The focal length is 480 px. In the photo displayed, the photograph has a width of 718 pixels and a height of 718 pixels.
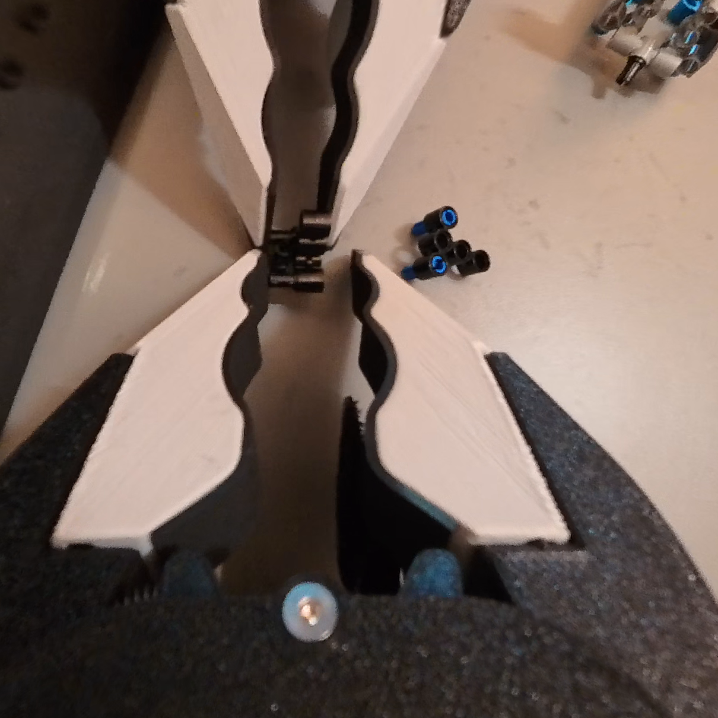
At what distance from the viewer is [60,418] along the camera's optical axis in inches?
3.05

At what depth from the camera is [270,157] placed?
0.390ft

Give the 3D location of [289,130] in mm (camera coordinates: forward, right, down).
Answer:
(157, -25, -81)

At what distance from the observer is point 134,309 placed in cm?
14.1

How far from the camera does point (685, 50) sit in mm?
170

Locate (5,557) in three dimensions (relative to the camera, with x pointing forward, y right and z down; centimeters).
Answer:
(6.0, -4.5, 2.5)

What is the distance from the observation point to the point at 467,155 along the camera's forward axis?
0.167 metres

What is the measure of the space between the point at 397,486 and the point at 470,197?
0.124m

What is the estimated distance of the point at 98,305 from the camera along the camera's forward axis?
0.457 ft

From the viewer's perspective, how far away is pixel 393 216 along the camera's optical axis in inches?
6.28

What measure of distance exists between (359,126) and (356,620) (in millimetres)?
112

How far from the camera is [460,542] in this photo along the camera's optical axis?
0.222 ft

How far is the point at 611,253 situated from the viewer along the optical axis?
0.171 metres

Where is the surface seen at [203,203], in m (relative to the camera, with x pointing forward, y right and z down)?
(0.149, -0.052, -0.052)
